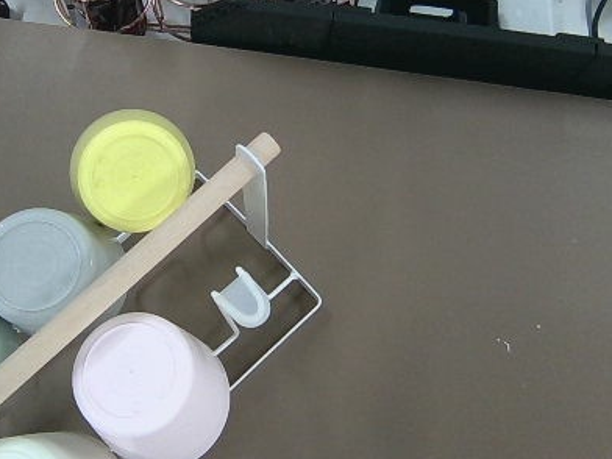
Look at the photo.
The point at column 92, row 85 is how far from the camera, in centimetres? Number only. 53.6
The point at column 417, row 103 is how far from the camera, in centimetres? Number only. 55.1
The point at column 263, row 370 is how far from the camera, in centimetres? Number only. 49.5
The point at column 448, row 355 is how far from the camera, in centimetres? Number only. 50.6
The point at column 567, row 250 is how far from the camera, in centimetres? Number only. 53.0
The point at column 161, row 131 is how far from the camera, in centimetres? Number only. 35.9
